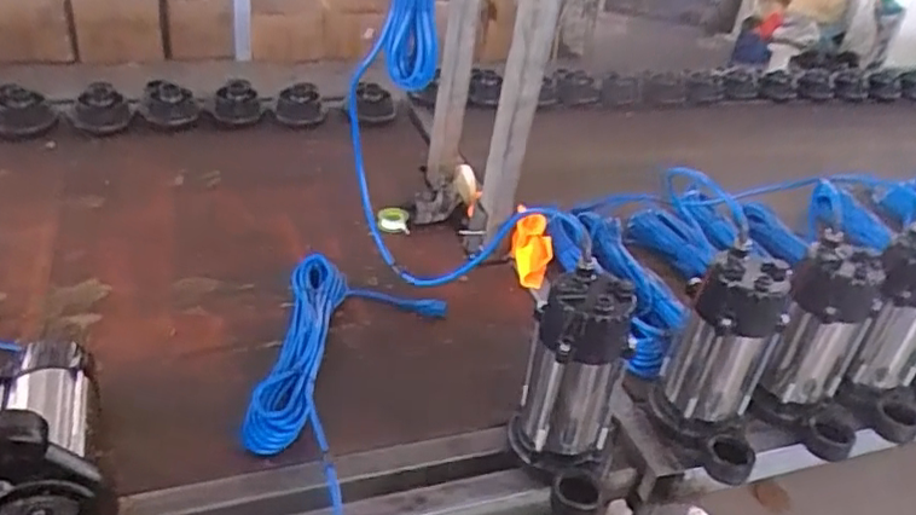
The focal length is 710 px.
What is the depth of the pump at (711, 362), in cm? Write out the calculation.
Opposite edges: (748, 240), (698, 463)
Actual size: about 26.6 cm
Size in pixels = sqrt((748 - 698)^2 + (463 - 240)^2) = 229 px
Distance from the camera = focal length * actual size / size in pixels = 710 * 26.6 / 229 = 82.5 cm
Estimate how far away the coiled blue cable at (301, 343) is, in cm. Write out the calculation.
Opposite edges: (324, 256), (257, 456)
Actual size: about 27.8 cm
Size in pixels = sqrt((324 - 257)^2 + (456 - 256)^2) = 211 px
Distance from the camera = focal length * actual size / size in pixels = 710 * 27.8 / 211 = 93.5 cm
